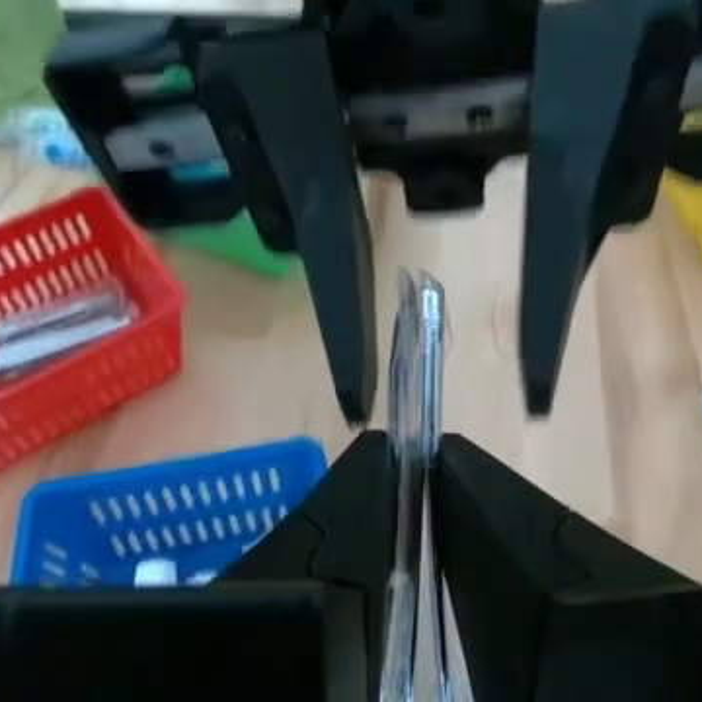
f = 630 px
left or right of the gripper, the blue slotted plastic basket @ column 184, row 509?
The answer is left.
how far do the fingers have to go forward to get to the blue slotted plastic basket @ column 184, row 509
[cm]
Approximately 12.2 cm.
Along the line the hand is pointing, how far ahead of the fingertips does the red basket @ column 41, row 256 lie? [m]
Roughly 0.249 m ahead of the tips.
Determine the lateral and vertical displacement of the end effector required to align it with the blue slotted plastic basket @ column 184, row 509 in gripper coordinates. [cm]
The gripper should go 8.0 cm left and 9.0 cm down.
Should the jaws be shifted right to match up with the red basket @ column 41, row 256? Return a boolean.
False
